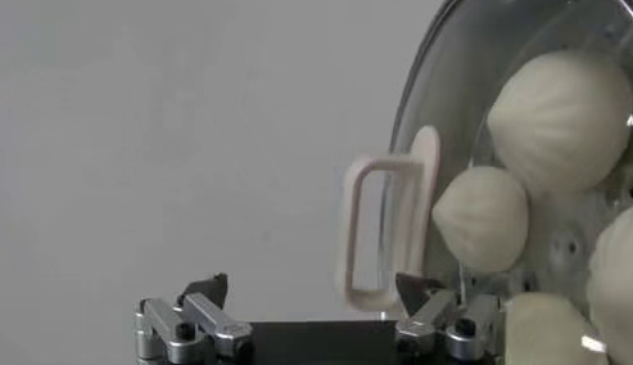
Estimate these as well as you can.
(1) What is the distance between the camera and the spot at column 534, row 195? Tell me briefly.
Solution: In this image, the depth of the spot at column 534, row 195 is roughly 287 mm.
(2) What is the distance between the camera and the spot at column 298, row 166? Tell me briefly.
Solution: In this image, the depth of the spot at column 298, row 166 is roughly 536 mm.
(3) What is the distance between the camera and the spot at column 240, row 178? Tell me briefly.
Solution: In this image, the depth of the spot at column 240, row 178 is roughly 530 mm.
